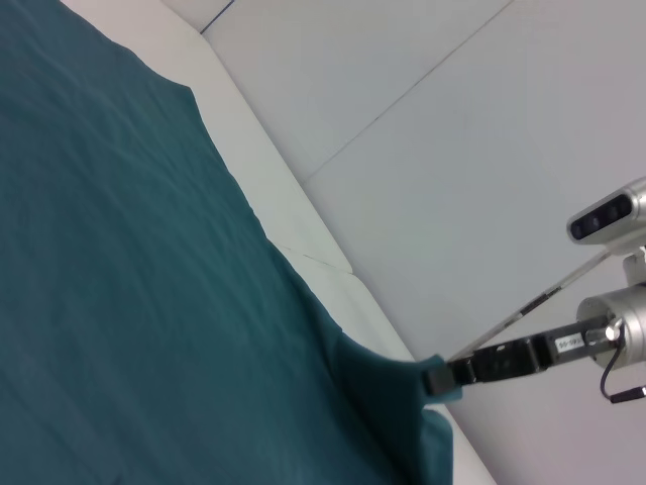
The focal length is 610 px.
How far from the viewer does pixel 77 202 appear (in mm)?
424

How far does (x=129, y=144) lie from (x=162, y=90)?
0.638 ft

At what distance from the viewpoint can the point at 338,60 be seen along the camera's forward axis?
1016 millimetres

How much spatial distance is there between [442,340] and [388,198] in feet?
0.752

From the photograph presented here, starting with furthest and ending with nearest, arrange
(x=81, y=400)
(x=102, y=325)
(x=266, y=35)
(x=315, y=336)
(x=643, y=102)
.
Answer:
(x=266, y=35) → (x=643, y=102) → (x=315, y=336) → (x=102, y=325) → (x=81, y=400)

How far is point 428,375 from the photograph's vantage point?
0.510 metres

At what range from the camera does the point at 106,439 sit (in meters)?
0.305

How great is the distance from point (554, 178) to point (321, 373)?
460 millimetres

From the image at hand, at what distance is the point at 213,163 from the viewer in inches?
27.95

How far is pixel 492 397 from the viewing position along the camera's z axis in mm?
837

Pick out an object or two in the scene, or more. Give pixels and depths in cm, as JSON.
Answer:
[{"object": "shirt", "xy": [130, 304], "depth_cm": 39.6}, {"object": "table", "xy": [264, 180], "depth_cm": 86.1}]

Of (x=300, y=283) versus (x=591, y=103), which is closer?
(x=300, y=283)

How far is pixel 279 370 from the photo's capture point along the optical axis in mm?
504

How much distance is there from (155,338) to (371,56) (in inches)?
28.36

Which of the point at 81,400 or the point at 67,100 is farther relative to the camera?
the point at 67,100

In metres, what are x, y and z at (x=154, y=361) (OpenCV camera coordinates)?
(-0.098, 0.070, 0.377)

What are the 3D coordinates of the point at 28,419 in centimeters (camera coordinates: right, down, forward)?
(-12.7, 7.7, 27.5)

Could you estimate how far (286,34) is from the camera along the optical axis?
1070 mm
